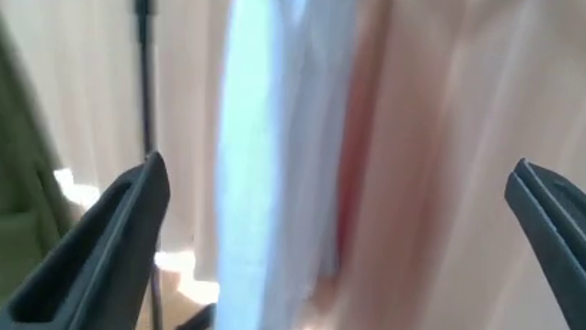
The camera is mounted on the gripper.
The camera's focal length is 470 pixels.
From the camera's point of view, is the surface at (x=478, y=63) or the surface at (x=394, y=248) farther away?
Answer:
The surface at (x=394, y=248)
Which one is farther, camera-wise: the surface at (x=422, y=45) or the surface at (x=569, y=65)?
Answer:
The surface at (x=422, y=45)
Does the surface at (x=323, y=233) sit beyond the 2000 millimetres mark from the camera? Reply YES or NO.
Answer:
NO
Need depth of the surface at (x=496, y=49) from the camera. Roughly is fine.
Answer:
About 619 millimetres
